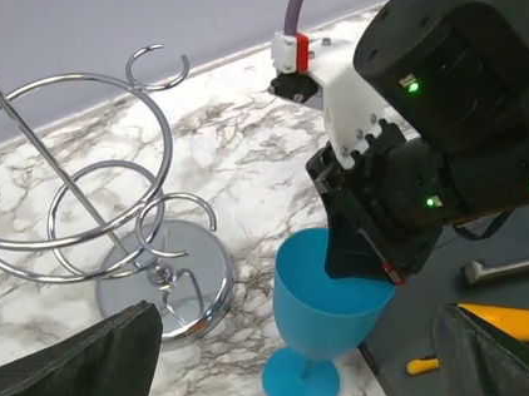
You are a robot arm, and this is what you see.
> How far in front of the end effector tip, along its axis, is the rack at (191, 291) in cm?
21.8
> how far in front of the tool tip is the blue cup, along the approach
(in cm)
9.4
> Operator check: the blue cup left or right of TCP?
right
